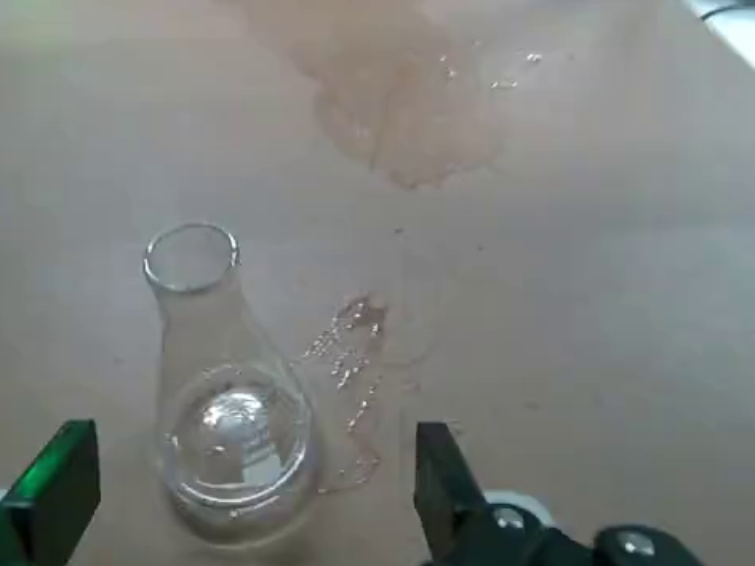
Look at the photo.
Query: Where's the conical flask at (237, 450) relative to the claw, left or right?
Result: left
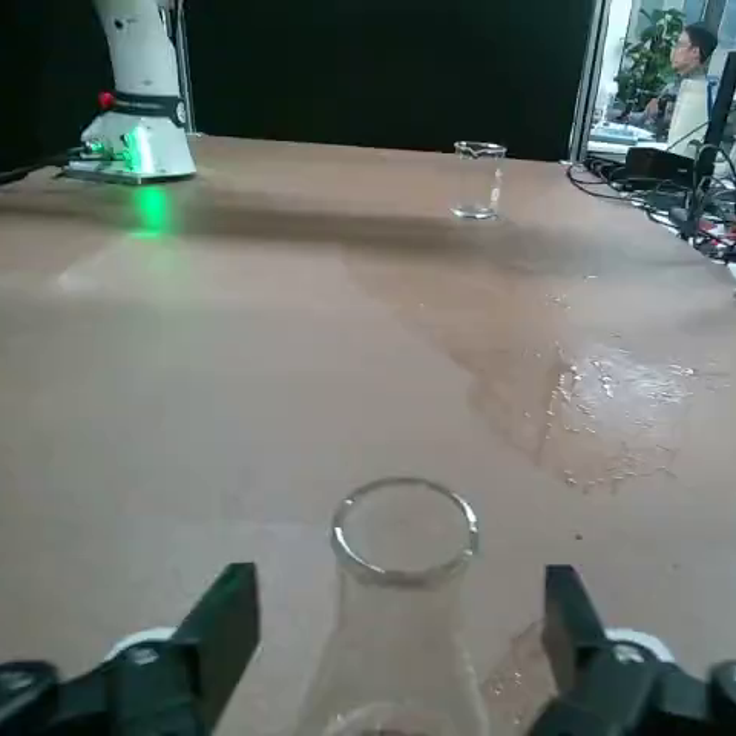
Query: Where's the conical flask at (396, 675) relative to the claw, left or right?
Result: left
